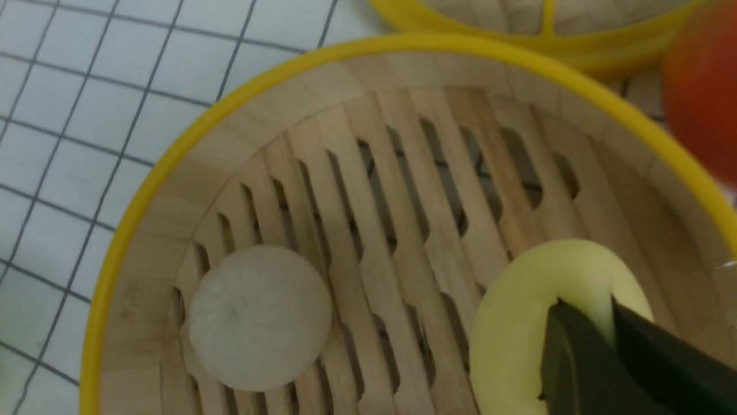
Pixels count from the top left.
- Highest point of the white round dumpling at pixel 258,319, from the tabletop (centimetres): 6.6
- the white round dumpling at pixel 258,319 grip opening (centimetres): 4.9
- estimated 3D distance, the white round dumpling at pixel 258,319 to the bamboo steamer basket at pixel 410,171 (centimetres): 8.4
